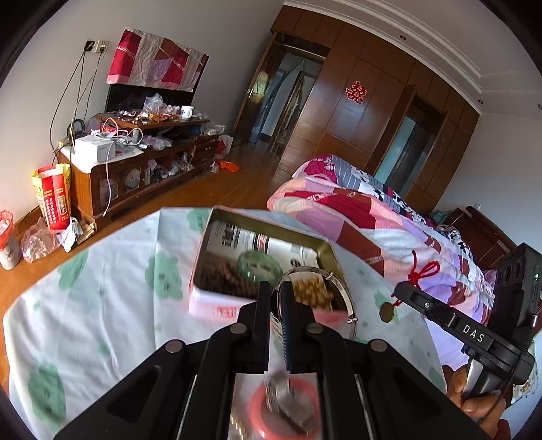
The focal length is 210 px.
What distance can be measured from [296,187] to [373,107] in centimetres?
238.4

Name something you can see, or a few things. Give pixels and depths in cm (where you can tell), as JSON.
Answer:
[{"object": "patchwork quilt", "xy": [373, 216], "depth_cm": 78.9}, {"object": "pink ring", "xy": [288, 403]}, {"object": "brown pendant", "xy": [388, 311], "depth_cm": 31.0}, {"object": "open pink tin box", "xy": [216, 305], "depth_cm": 18.5}, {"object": "silver bangle", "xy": [345, 294]}, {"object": "green jade bangle", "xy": [259, 267]}]

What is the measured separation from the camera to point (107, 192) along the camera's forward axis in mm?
813

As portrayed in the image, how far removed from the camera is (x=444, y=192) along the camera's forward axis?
2436mm

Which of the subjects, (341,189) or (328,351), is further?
(341,189)

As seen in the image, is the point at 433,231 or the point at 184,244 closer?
the point at 184,244

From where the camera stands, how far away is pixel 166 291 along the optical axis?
20.4 cm

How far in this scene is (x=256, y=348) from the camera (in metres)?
0.075

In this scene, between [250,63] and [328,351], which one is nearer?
[328,351]

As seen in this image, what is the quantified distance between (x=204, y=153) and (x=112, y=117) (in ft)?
3.225

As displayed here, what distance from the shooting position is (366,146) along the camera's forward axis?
2581 millimetres

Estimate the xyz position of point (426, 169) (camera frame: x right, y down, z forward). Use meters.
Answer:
(2.303, -0.968, 2.374)

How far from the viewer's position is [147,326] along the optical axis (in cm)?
16.3

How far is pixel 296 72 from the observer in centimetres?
308.7

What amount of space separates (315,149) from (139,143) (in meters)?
2.459

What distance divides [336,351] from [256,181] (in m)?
2.315

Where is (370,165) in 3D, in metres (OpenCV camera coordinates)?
(1.388, -0.969, 2.604)

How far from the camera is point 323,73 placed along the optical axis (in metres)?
2.219
